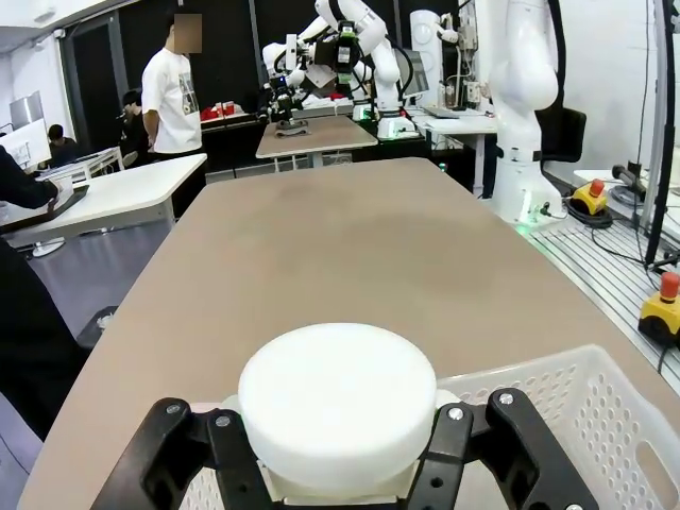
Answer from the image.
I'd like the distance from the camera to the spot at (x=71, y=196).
1046 mm

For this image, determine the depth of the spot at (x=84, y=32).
3436 mm

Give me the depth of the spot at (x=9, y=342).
569 mm

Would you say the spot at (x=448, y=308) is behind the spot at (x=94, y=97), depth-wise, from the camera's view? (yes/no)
no

